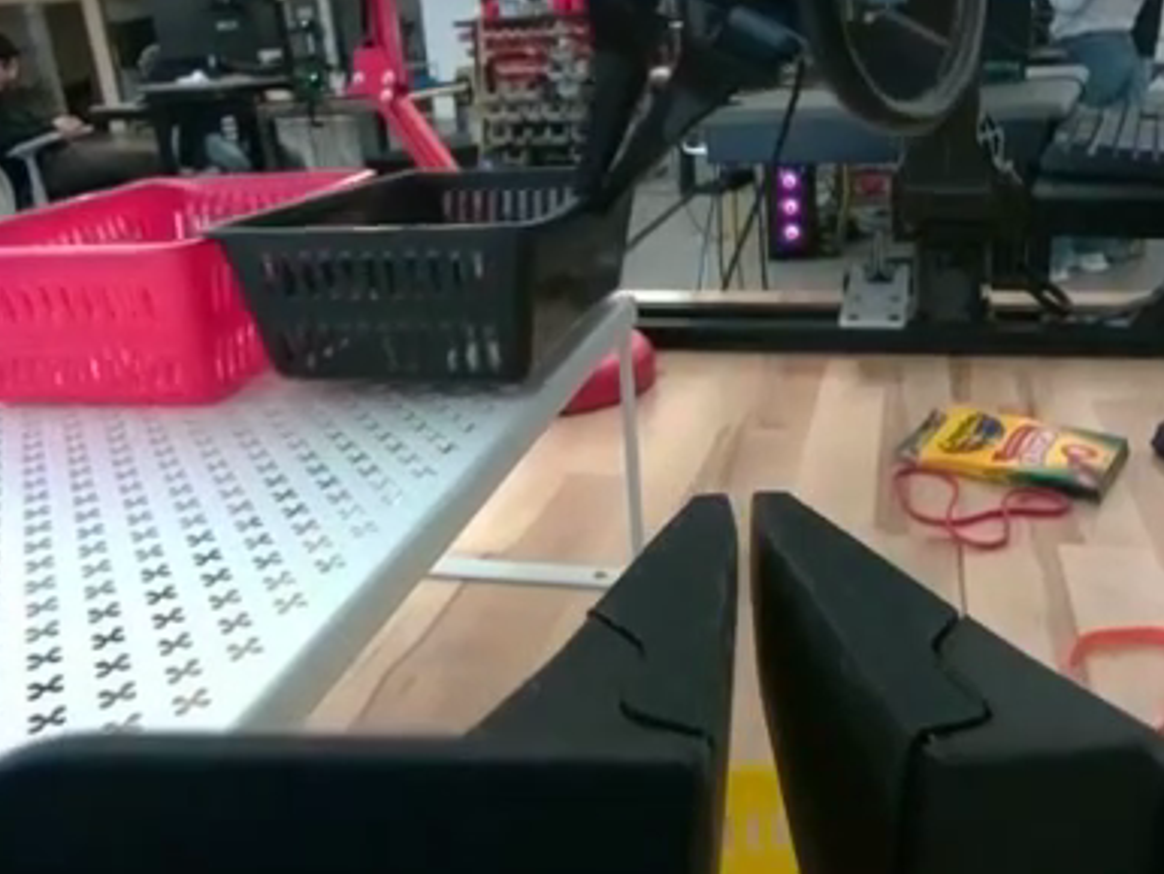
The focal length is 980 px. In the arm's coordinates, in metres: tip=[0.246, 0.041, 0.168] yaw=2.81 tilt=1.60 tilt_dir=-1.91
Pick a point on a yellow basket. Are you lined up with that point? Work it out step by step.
Yellow basket: at (754, 805)
Where the gripper would land if lowered vertically: below the image
Gap right in the image ≈ 0.009 m
Gap up in the image ≈ 0.162 m
Image right, in the arm's axes = (cos(yaw), sin(yaw)) = (cos(2.81), sin(2.81)) = (-0.946, 0.326)
Image up, in the arm's axes = (-sin(yaw), cos(yaw)) = (-0.326, -0.946)
Move = gap right × image right + gap up × image up = 0.009 × (-0.946, 0.326) + 0.162 × (-0.326, -0.946) = (-0.061, -0.150) m
Target = tip + move = (0.246, 0.041) + (-0.061, -0.150) = (0.185, -0.109) m
Distance to move = √((-0.061)² + (-0.150)²) = 0.162 m
Lined up (within 0.02 m)? 0.162 ≥ 0.02, so no
